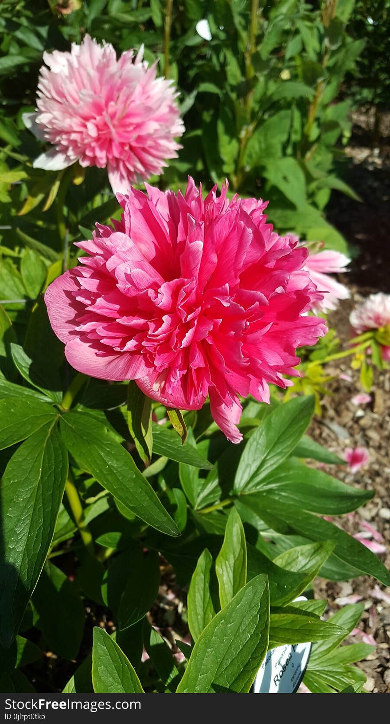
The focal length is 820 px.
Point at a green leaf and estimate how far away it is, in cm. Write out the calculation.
Location: (114, 469)
Edge pixels: (64, 415), (175, 535)
Size in pixels = √((175 - 64)² + (535 - 415)²) = 163 px
Actual size ≈ 8.9 cm
Distance = focal length × actual size / size in pixels = 820 × 8.9 / 163 = 44.8 cm
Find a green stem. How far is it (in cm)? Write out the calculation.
Location: (78, 513)
Edge pixels: (69, 472), (90, 552)
Size in pixels = √((90 - 69)² + (552 - 472)²) = 83 px
Actual size ≈ 5.4 cm
Distance = focal length × actual size / size in pixels = 820 × 5.4 / 83 = 53.3 cm
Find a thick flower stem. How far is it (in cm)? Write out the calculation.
Location: (62, 215)
Edge pixels: (63, 271), (67, 169)
Size in pixels = √((67 - 63)² + (271 - 169)²) = 102 px
Actual size ≈ 8.0 cm
Distance = focal length × actual size / size in pixels = 820 × 8.0 / 102 = 64.3 cm
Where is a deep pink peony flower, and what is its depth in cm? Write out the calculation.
Location: (188, 302)
Edge pixels: (49, 287), (322, 320)
Size in pixels = √((322 - 49)² + (320 - 287)²) = 275 px
Actual size ≈ 13.8 cm
Distance = focal length × actual size / size in pixels = 820 × 13.8 / 275 = 41.1 cm
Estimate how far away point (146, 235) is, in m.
0.42
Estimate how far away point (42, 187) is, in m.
0.61
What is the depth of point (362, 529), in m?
0.84
